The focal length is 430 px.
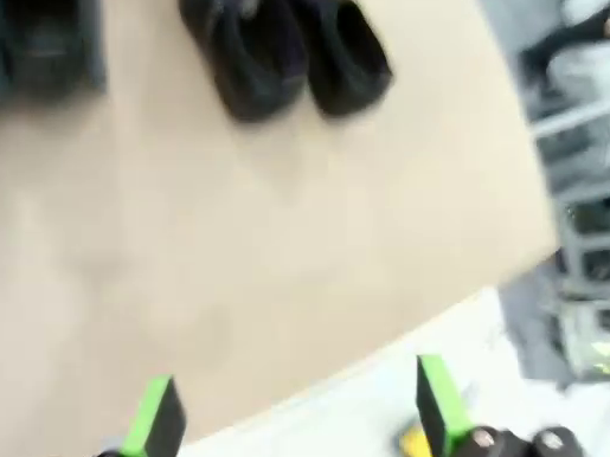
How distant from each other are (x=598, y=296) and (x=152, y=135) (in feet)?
8.771

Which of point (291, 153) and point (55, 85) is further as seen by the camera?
point (291, 153)

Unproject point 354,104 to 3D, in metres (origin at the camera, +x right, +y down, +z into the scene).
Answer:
(0.055, -0.137, 0.461)

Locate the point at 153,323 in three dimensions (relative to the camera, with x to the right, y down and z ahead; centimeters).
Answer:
(-14.2, 8.9, 38.0)

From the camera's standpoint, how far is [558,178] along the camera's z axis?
245.8cm

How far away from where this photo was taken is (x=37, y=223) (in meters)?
0.341

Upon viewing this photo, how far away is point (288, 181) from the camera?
0.469m

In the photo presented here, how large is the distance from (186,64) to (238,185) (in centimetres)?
14.6

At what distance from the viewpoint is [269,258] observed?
44.6 centimetres

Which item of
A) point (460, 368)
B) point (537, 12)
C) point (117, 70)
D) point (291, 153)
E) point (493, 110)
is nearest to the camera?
point (117, 70)

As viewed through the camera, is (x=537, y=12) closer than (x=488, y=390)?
No

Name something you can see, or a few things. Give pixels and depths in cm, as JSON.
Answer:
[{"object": "table", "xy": [206, 259], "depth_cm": 41.4}]

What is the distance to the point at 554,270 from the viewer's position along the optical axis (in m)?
2.340

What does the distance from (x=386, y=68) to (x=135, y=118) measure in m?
0.269

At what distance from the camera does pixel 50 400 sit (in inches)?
12.65

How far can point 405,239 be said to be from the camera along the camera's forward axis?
1.762 feet

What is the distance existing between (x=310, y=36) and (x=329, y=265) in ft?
0.850

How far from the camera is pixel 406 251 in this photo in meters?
0.536
